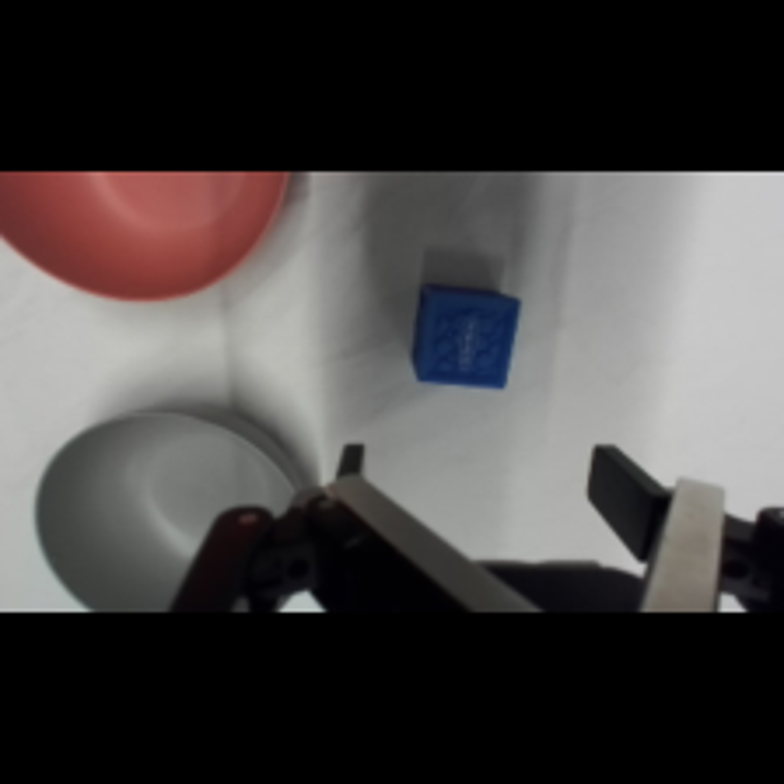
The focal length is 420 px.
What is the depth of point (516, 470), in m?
0.325
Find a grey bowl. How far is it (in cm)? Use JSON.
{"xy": [148, 526], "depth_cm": 32.3}
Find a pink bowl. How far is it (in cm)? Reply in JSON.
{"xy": [141, 229], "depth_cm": 26.9}
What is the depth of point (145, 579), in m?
0.311
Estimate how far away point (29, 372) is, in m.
0.295
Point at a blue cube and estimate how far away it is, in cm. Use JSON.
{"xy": [467, 334], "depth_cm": 25.0}
